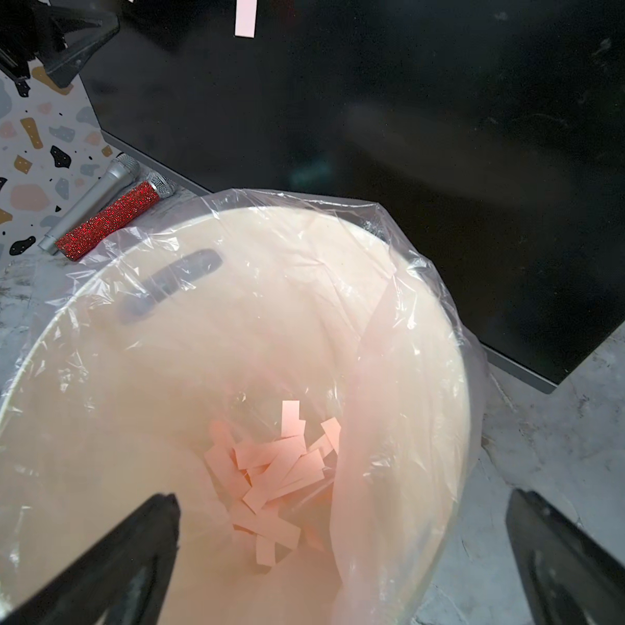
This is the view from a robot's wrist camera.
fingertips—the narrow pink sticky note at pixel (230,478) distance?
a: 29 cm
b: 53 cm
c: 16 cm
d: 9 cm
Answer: a
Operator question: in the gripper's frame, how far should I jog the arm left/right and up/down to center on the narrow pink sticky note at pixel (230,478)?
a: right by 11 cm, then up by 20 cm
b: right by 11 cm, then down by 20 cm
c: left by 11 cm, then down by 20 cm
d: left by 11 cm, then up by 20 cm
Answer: c
